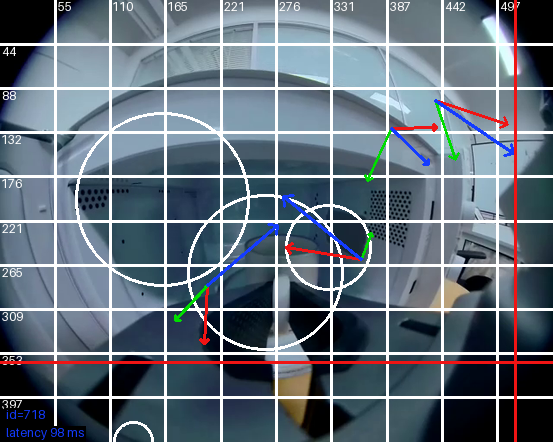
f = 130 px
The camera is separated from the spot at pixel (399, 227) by 4.7 inches.
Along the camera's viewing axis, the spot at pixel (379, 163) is 2.9 inches out.
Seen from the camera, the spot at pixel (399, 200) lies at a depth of 4.7 inches.
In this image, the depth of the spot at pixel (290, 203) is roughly 12.7 inches.
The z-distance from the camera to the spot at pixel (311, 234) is 13.3 inches.
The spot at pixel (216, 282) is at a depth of 8.4 inches.
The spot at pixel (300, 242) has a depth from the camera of 5.7 inches.
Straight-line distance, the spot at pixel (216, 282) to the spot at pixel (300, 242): 7.0 inches.
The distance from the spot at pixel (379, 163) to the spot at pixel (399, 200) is 3.3 inches.
